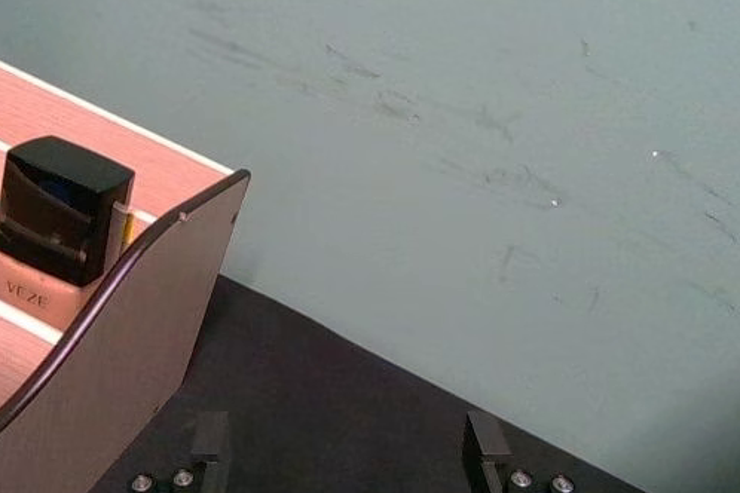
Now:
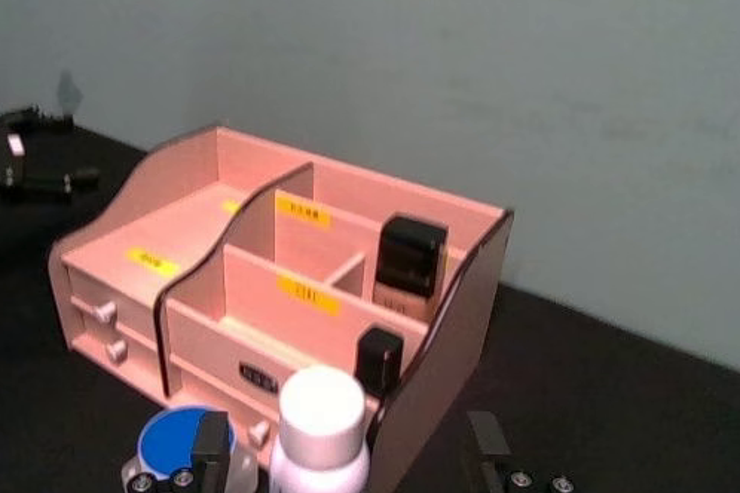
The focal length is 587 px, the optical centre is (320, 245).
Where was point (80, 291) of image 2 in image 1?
out of view
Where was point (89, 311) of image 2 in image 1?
out of view
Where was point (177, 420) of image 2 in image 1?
out of view
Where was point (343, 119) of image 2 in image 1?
[51, 30]
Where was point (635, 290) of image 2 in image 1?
[383, 306]
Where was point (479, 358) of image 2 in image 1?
[179, 381]
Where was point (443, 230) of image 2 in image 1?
[124, 174]
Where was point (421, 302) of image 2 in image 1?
[68, 290]
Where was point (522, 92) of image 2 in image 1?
[288, 37]
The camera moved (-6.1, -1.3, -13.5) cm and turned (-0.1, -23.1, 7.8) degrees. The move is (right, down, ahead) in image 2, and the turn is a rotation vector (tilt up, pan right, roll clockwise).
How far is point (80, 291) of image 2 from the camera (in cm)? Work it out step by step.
Match in image 1: out of view, so can't triangulate
Depth by eye ≈ 44.0 cm
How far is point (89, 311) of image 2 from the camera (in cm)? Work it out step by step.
Match in image 1: out of view, so can't triangulate
Depth by eye ≈ 43.7 cm
